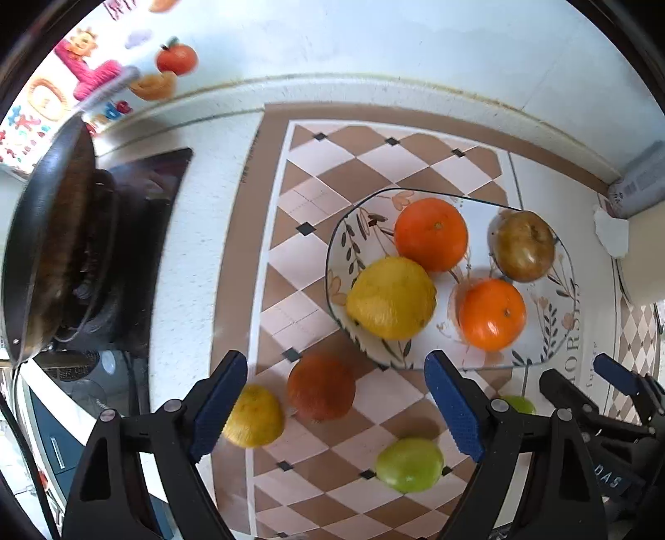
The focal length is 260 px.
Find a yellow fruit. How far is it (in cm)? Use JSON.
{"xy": [391, 298], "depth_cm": 16.5}
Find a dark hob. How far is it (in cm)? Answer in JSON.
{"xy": [121, 229], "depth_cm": 25.3}
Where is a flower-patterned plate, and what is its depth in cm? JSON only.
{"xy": [361, 241], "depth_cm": 22.6}
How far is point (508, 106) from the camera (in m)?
0.22
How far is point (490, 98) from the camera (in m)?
0.22
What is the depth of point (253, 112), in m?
0.28
